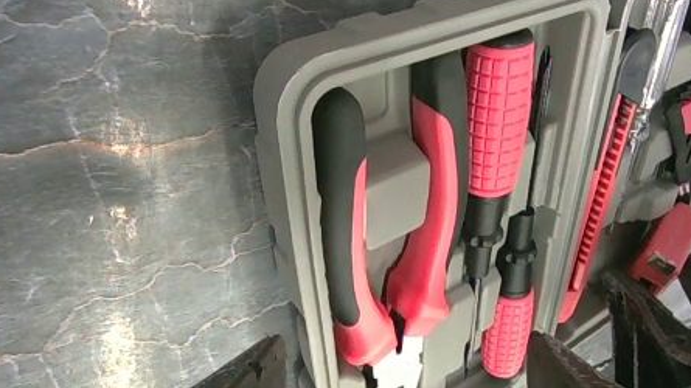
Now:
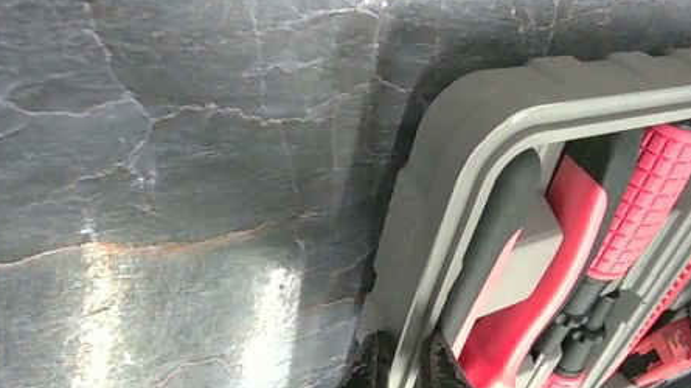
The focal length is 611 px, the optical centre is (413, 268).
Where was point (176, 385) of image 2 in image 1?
[161, 288]
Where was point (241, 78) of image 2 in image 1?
out of view
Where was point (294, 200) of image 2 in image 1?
[233, 109]
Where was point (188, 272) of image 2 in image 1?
[156, 173]
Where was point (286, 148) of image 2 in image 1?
[218, 60]
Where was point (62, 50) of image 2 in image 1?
out of view
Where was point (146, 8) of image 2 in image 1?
out of view
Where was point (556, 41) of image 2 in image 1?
out of view
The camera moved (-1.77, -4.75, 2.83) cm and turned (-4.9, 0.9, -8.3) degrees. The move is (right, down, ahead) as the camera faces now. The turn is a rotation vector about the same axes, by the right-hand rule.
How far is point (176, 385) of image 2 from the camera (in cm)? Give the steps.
In image 1: (161, 288)
Lens distortion: small
With the camera's turn undone = (161, 288) rotated by (4.9, -0.9, 8.3) degrees = (152, 198)
Shift in y = 198 - 385 = -187 px
Pixels from centre = 198 - 268 = -70 px
Depth = (focal length * move down - pixels from centre * move ahead) / shift = (611 * (-4.75) - (-70) * 2.83) / (-187) = (-2902.25 - (-198.1)) / (-187) = -2704.15 / (-187) = 14.5 cm
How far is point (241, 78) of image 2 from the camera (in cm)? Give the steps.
In image 1: out of view, so can't triangulate
Depth ≈ 9.9 cm
